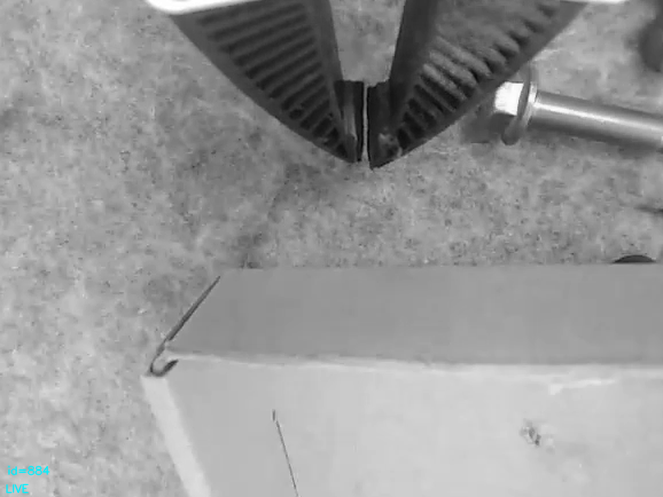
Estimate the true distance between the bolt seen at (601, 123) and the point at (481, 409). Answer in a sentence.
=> The 3D distance between the bolt seen at (601, 123) and the point at (481, 409) comes to 9.1 cm.
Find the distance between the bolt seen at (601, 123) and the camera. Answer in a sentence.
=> The bolt seen at (601, 123) is at a depth of 13.2 cm.
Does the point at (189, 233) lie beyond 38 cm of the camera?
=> No.
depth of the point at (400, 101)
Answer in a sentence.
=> Looking through the camera, the point at (400, 101) is about 10.5 cm away.
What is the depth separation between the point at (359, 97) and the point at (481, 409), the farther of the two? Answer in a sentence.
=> How much farther the point at (481, 409) is than the point at (359, 97) from the camera: 4.5 cm.
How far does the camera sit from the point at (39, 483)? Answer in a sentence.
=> From the viewpoint of this photo, the point at (39, 483) is 20.7 cm away.
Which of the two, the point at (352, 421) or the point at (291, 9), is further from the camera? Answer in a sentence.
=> Between the point at (352, 421) and the point at (291, 9), the object deeper in the scene is the point at (352, 421).
